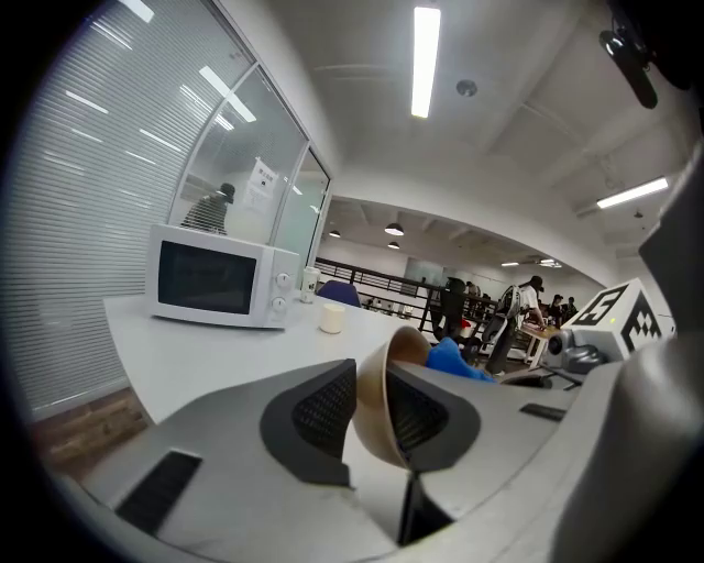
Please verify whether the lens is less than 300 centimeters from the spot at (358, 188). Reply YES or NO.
YES

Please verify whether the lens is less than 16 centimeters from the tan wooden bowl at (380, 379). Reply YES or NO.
YES

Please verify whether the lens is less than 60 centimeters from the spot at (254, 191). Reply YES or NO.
NO

